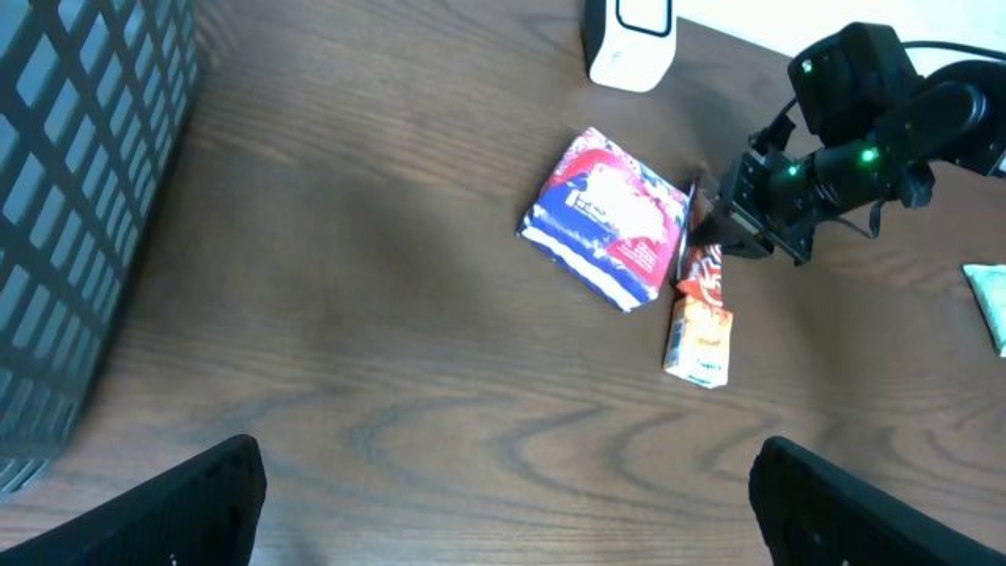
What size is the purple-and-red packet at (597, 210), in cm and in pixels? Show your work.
Physical size ≈ 13.7 cm
Edges: (550, 176), (668, 262)
Apparent size = √((668 − 550)² + (262 − 176)²) = 146 px
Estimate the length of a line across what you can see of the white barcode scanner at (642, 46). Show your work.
Physical size ≈ 9.5 cm
Edges: (585, 46), (675, 46)
Apparent size = 675 − 585 = 90 px
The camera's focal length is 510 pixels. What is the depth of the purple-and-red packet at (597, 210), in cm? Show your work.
Distance = focal length × physical size ÷ apparent size = 510 × 13.7 ÷ 146 = 47.9 cm
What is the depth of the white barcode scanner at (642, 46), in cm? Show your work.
Distance = focal length × physical size ÷ apparent size = 510 × 9.5 ÷ 90 = 53.8 cm
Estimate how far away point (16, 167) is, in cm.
19.3
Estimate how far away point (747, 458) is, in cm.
48.5
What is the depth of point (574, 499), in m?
0.412
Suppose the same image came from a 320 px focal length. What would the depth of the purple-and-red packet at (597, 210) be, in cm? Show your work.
Distance = focal length × physical size ÷ apparent size = 320 × 13.7 ÷ 146 = 30.0 cm
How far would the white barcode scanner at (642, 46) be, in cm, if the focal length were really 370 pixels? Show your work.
Distance = focal length × physical size ÷ apparent size = 370 × 9.5 ÷ 90 = 39.1 cm
